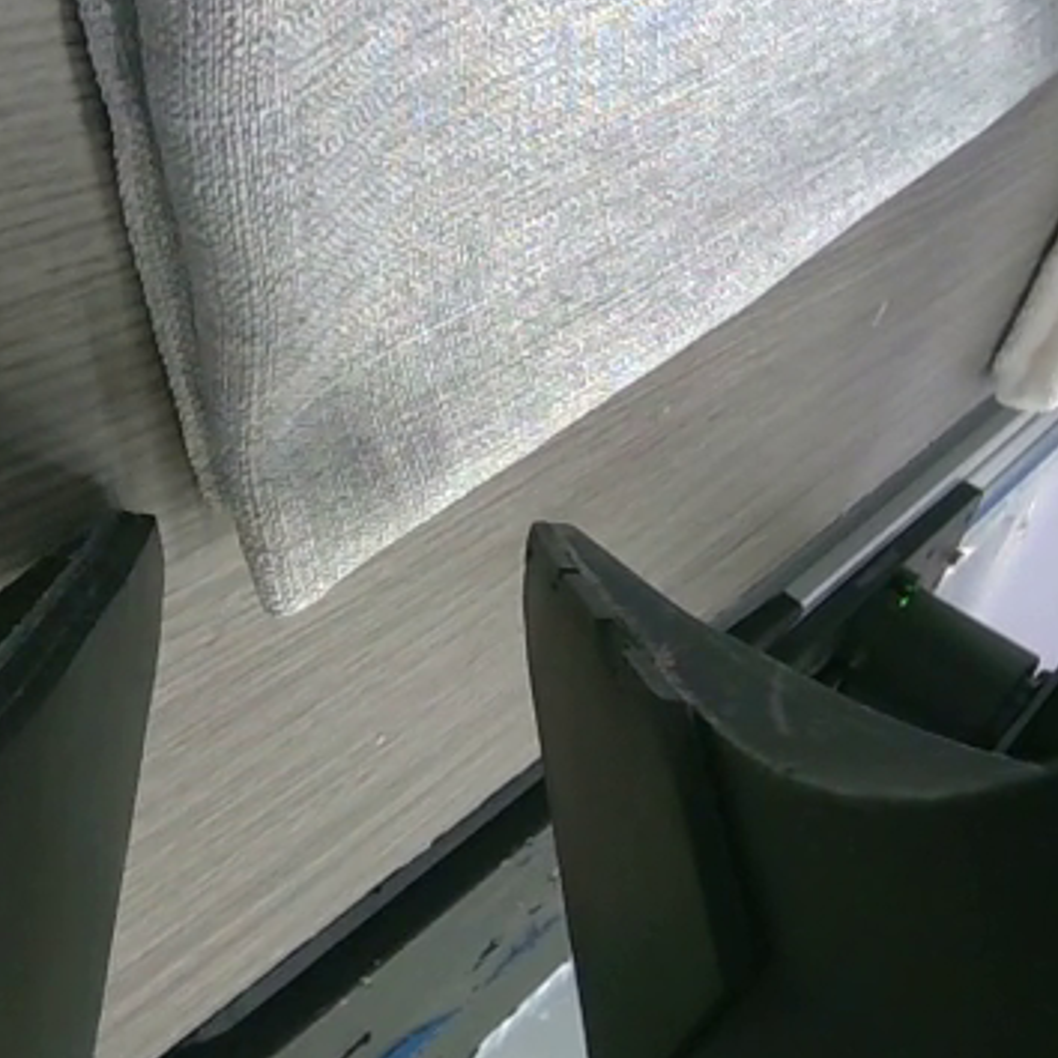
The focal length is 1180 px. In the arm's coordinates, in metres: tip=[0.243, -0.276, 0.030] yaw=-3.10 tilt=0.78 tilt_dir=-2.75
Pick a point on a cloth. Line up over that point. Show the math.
Cloth: pixel (521, 1)
Going straight down, the gripper lands at: (309, 519)
Offset right in the picture ~ 0.043 m
Offset up in the picture ~ 0.055 m
Picture right, in the arm's axes = (cos(yaw), sin(yaw)) = (cos(-3.10), sin(-3.10)) = (-0.999, -0.042)
Picture up, in the arm's axes = (-sin(yaw), cos(yaw)) = (0.042, -0.999)
Move = offset right * picture right + offset up * picture up = 0.043 * (-0.999, -0.042) + 0.055 * (0.042, -0.999) = (-0.041, -0.057) m
Target = tip + move = (0.243, -0.276) + (-0.041, -0.057) = (0.202, -0.333) m
Distance to move = sqrt((-0.041)**2 + (-0.057)**2) = 0.070 m
Already lined up (within 0.02 m)? 0.070 >= 0.02, so no
